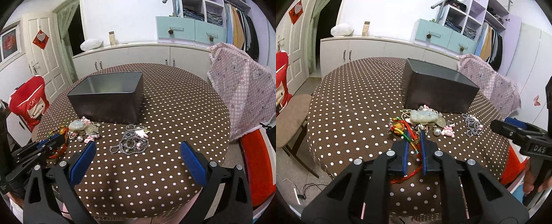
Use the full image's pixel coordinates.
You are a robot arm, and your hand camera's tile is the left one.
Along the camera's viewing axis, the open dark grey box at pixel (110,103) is 171 millimeters out.
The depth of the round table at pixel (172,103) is 229 millimeters.
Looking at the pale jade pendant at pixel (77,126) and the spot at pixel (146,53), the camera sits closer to the pale jade pendant at pixel (77,126).
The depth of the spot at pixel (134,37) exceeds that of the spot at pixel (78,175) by 1089 millimeters.
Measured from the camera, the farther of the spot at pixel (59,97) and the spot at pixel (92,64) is the spot at pixel (92,64).
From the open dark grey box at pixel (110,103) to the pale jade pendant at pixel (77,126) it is 78 millimeters.
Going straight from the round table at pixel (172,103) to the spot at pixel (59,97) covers 389 millimeters.
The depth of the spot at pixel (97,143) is 170 millimeters.
